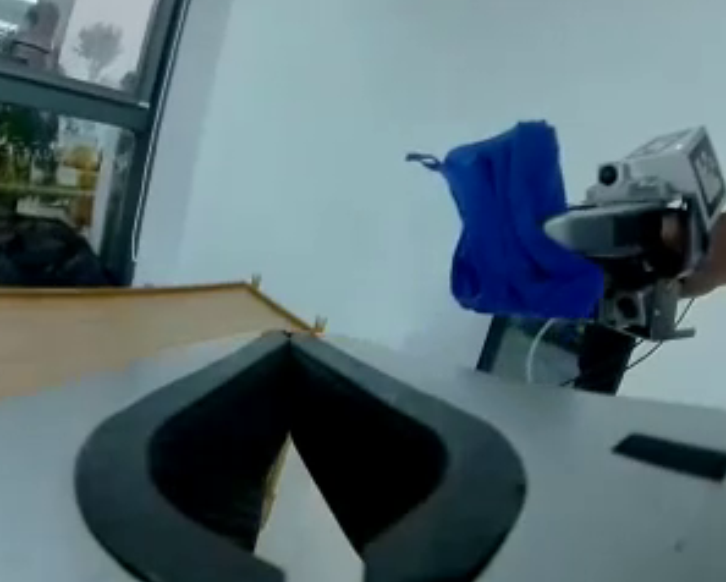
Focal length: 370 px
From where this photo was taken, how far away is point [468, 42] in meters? 1.30 meters
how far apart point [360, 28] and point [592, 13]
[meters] 0.90 meters
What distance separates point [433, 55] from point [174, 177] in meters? 1.20 meters
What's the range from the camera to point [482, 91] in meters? 1.32 meters
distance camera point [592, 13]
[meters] 1.07 meters
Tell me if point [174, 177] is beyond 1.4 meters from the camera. no
